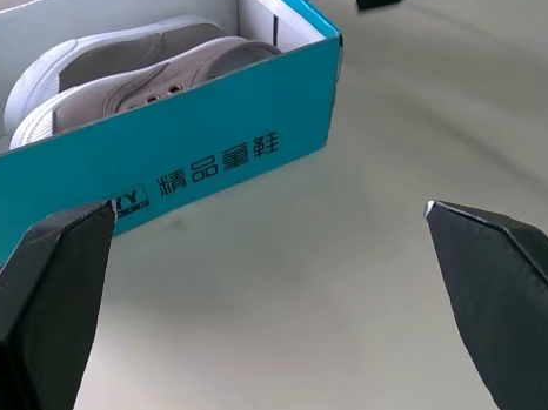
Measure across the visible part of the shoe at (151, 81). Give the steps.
Real size ≈ 14.8 cm
Opposite edges: (17, 128), (263, 43)
Apparent size = √((263 - 17)² + (128 - 43)²) = 260 px
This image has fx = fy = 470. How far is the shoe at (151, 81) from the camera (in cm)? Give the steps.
Distance = focal length · real size / apparent size = 470 · 14.8 / 260 = 26.8 cm
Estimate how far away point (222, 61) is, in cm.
27.2
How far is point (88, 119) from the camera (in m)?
0.252
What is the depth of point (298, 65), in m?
0.239
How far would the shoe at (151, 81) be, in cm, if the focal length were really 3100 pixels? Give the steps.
Distance = focal length · real size / apparent size = 3100 · 14.8 / 260 = 176.5 cm
